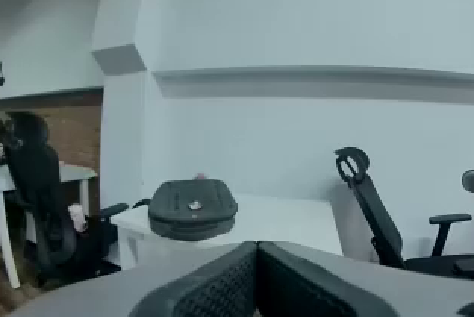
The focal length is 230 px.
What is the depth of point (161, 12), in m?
1.40
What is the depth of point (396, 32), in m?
1.10
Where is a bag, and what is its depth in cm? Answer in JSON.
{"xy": [190, 217], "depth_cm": 68.2}
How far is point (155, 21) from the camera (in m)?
1.38
